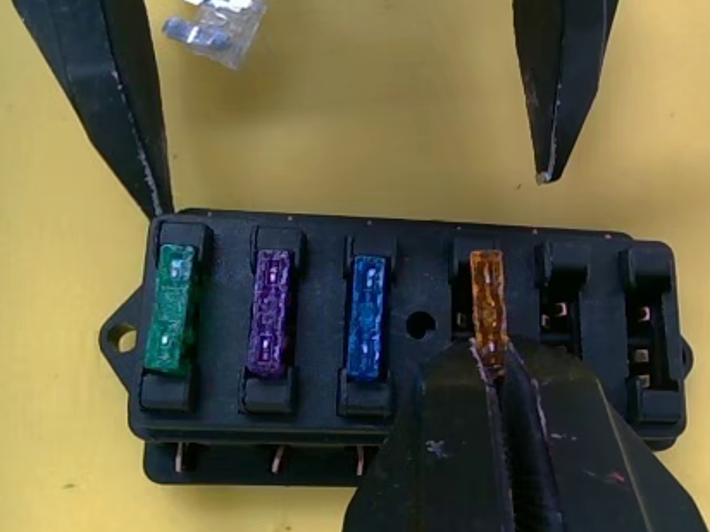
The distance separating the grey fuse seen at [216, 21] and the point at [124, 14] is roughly 3.2 cm.
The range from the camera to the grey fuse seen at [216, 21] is 14.9 cm.
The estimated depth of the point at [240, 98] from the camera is 15.2 cm.
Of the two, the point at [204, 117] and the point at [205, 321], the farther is the point at [204, 117].
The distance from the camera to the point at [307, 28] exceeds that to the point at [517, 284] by 4.2 cm.
